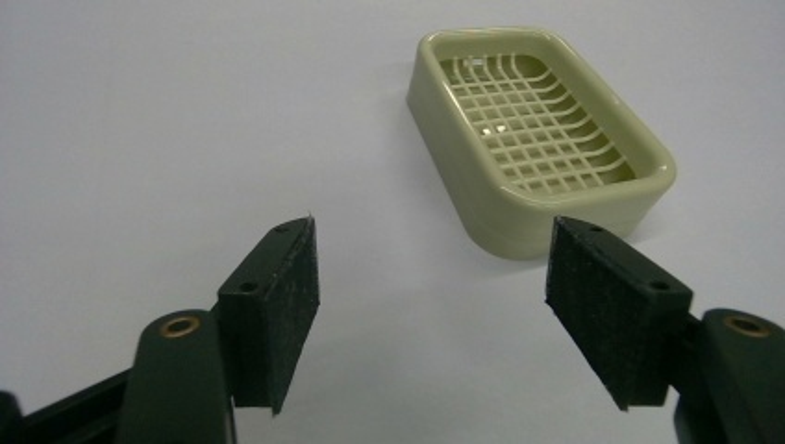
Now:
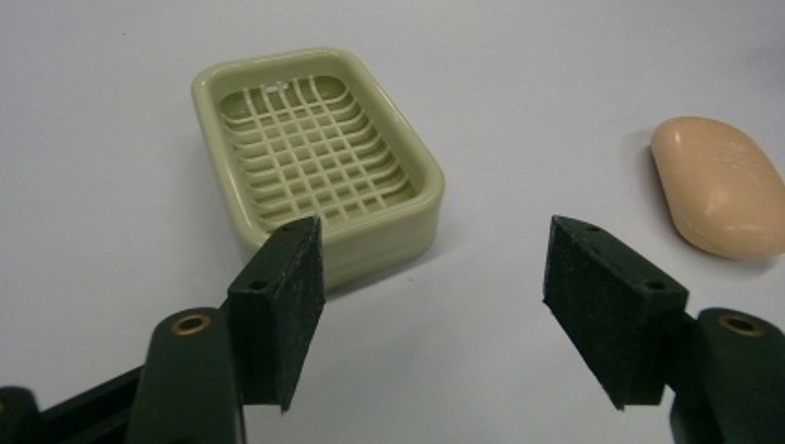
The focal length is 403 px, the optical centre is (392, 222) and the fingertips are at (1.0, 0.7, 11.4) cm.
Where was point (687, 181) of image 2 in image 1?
out of view
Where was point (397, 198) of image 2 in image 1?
[610, 177]
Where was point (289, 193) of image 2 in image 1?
[510, 158]
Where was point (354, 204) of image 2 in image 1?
[571, 177]
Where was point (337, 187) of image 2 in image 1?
[553, 159]
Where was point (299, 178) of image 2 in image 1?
[516, 146]
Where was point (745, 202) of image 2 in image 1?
out of view
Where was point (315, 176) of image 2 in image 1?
[530, 146]
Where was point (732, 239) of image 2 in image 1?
out of view
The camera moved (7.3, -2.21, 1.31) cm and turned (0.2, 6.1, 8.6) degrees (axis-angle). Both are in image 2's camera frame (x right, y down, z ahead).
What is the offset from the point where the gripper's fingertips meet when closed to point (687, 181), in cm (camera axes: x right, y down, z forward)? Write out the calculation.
Match in image 1: out of view, so can't triangulate
Depth ≈ 19.4 cm
Right of the camera = (x − centre x) × depth / focal length = (687 − 392) × 19.4 / 403 = 14.2 cm
Down from the camera = (y − centre y) × depth / focal length = (181 − 222) × 19.4 / 403 = -2.0 cm
From the fingertips = (right, down, depth) − fingertips = (14.2, -2.0, 19.4) − (1.0, 0.7, 11.4) = (13.2, -2.7, 8.0) cm
Between the fingers? no
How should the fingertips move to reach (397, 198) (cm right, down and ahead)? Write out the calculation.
Match in image 1: (610, 177)
Lens distortion: small
Corrected for the turn = (610, 177) rotated by (-0.2, -6.1, -8.6) degrees = (549, 153)
Disparity in x = 549 − 397 = 152 px
Pixels from centre = 549 − 392 = 157 px
Depth = (focal length × move right − pixels from centre × move ahead) / disparity = (403 × 7.3 − 157 × 1.31) / 152 = (2941.9 − 205.67) / 152 = 2736.23 / 152 = 18.0 cm
Right of the camera = (x − centre x) × depth / focal length = (397 − 392) × 18.0 / 403 = 0.2 cm
Down from the camera = (y − centre y) × depth / focal length = (198 − 222) × 18.0 / 403 = -1.1 cm
From the fingertips = (right, down, depth) − fingertips = (0.2, -1.1, 18.0) − (1.0, 0.7, 11.4) = (-0.8, -1.8, 6.6) cm
Between the fingers? no
